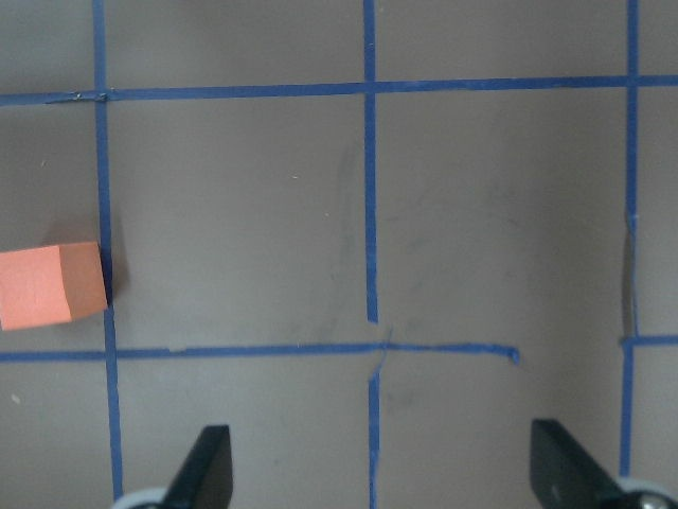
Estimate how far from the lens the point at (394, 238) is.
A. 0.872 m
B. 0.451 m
B
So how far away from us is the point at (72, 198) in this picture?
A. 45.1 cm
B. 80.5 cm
A
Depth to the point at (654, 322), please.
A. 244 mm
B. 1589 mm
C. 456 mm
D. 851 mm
C
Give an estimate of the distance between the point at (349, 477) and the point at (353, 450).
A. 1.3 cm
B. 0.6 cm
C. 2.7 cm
C
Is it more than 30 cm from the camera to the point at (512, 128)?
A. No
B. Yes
B
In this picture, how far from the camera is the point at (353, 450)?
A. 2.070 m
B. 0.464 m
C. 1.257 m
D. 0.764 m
B
